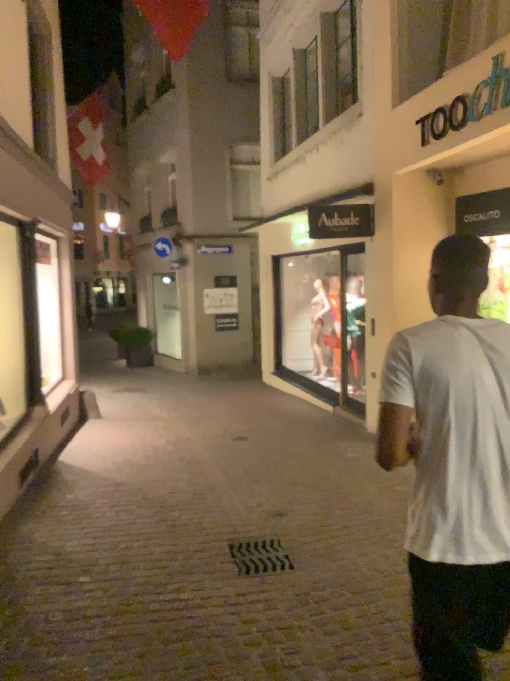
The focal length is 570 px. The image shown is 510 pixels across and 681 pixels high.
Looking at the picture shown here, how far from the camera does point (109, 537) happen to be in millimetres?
3902

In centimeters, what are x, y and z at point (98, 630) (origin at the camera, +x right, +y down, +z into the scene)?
(-76, 145, 279)

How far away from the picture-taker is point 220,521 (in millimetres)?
4176

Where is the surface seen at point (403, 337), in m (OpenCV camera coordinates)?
(0.41, 0.01, 1.56)

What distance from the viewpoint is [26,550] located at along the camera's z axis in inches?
145

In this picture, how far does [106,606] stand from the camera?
3010mm

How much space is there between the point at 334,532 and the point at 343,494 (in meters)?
0.71

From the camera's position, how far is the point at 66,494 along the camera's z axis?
4723mm

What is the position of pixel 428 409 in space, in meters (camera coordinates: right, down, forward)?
(0.46, 0.20, 1.52)

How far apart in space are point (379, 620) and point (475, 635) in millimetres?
1217

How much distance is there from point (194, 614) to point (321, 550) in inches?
40.7

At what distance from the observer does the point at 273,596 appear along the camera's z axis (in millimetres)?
3121

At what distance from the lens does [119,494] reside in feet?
15.5

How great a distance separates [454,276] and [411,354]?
0.27 m

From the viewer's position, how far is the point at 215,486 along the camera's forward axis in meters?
4.89

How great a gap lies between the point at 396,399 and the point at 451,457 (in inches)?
8.1

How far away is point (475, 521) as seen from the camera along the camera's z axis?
1.50 m
